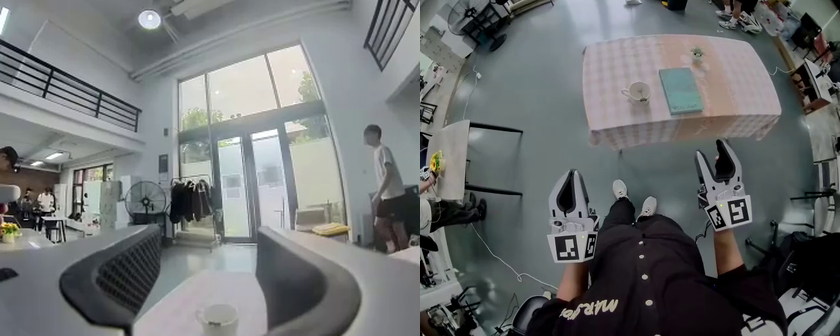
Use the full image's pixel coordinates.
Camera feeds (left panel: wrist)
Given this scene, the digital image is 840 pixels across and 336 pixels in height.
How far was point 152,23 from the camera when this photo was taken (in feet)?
9.97

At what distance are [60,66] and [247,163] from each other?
15.268 ft

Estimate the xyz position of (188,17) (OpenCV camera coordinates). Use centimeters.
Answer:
(-50.1, -350.4, 320.1)

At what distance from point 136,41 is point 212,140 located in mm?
4021

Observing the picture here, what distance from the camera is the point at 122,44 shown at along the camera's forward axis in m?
4.11

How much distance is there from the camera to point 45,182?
18.263 ft

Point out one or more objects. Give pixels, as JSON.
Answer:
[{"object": "cup", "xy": [219, 326]}]

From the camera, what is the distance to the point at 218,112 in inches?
160.55

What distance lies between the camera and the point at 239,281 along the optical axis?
2.460 ft

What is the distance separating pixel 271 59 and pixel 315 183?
2.96 meters

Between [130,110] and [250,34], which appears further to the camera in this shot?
[130,110]

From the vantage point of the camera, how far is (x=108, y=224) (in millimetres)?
4308

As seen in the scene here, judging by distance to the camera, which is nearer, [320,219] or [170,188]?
[320,219]

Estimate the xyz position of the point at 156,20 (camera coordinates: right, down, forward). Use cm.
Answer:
(-119.5, -325.0, 299.7)

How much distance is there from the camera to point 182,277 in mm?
2287

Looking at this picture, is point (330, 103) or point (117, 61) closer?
point (330, 103)

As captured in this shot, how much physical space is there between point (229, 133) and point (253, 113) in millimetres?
707

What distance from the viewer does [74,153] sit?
486.5cm
